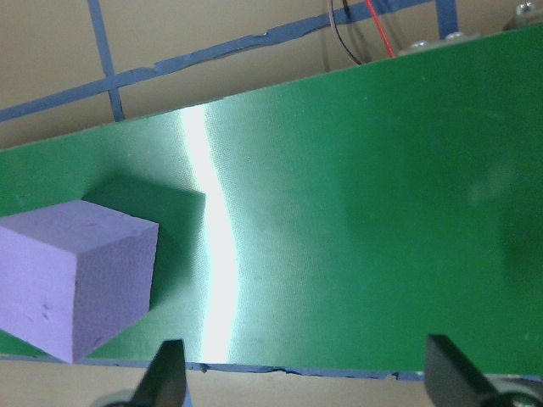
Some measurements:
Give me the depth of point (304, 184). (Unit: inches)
Relative to the camera, point (304, 184) sits at a depth of 7.7 in.

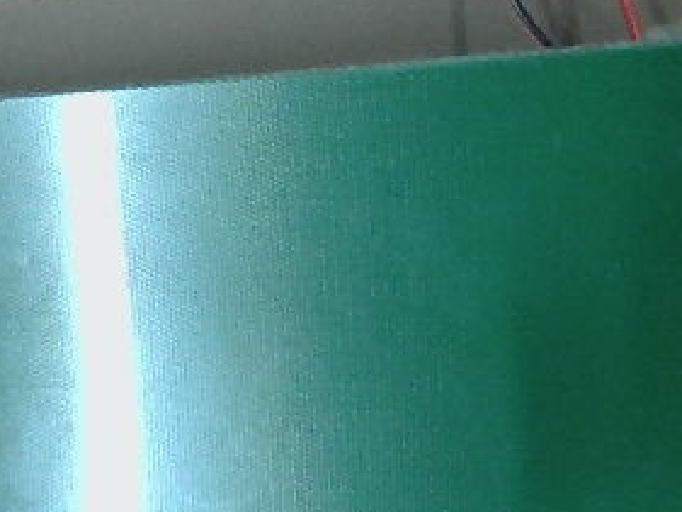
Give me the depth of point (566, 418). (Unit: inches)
Relative to the camera, point (566, 418) sits at a depth of 7.4 in.

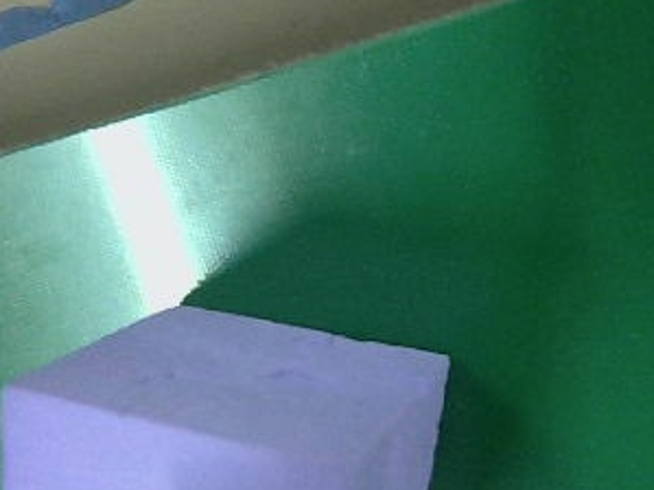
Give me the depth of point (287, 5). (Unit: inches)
Relative to the camera, point (287, 5) sits at a depth of 10.4 in.

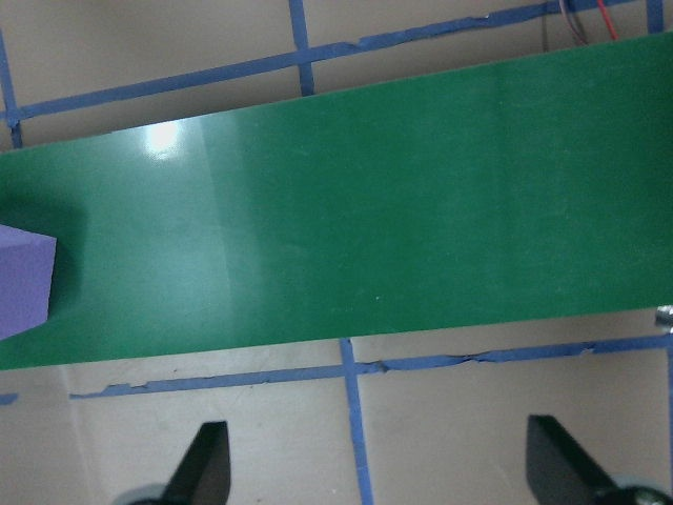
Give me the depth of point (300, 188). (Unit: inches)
Relative to the camera, point (300, 188) sits at a depth of 11.8 in.

